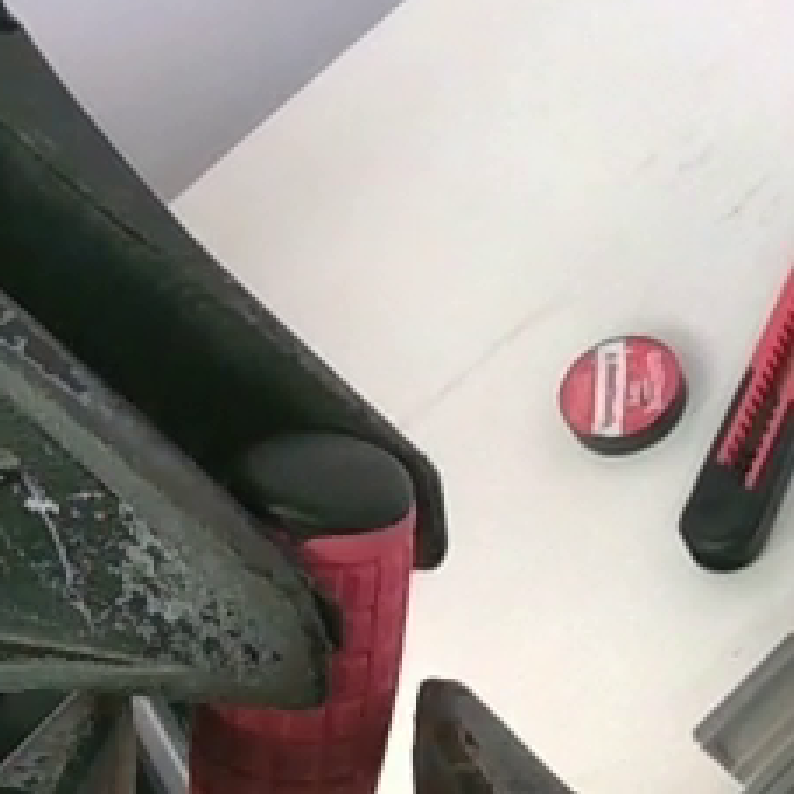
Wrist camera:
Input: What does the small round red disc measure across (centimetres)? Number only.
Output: 4.2
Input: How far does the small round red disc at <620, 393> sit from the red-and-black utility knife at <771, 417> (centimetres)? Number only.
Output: 5.5
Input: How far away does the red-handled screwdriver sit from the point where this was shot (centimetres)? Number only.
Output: 14.1
